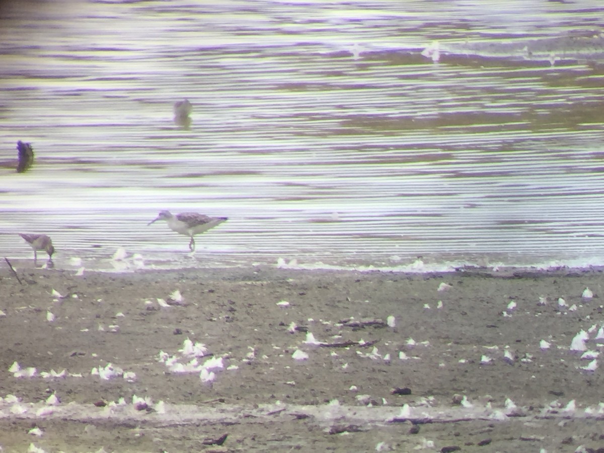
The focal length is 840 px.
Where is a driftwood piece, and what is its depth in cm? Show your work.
Pixel: (348, 344)
Edge pixels: (318, 345), (378, 341)
Size in pixels = sqrt((378 - 318)**2 + (345 - 341)**2) = 60 px
Physical size ~ 19.0 cm
Depth = focal length * physical size / size in pixels = 840 * 19.0 / 60 = 266.0 cm
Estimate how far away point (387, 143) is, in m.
2.806
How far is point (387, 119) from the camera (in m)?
2.808
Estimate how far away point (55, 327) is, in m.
2.714
